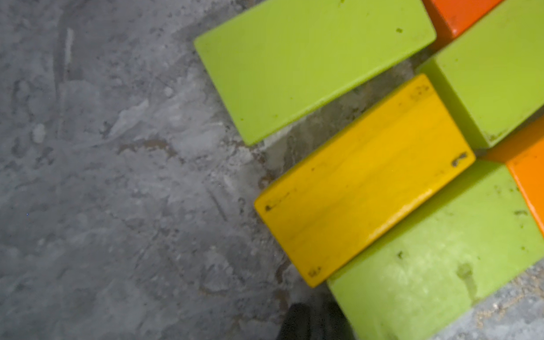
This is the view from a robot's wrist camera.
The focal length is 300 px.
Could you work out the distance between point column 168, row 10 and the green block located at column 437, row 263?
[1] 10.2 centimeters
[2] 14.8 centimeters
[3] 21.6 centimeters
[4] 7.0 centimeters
1

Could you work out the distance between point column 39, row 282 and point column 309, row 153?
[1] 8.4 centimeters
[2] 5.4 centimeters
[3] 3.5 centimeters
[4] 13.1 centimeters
1

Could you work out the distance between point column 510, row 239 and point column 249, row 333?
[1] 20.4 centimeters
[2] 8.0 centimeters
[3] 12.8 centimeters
2

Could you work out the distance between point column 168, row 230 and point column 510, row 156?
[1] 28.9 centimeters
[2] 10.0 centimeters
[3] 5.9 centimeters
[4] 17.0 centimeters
2

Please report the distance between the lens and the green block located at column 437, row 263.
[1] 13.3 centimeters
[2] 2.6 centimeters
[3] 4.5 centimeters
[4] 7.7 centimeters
4

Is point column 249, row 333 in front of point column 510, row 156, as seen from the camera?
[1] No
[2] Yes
1

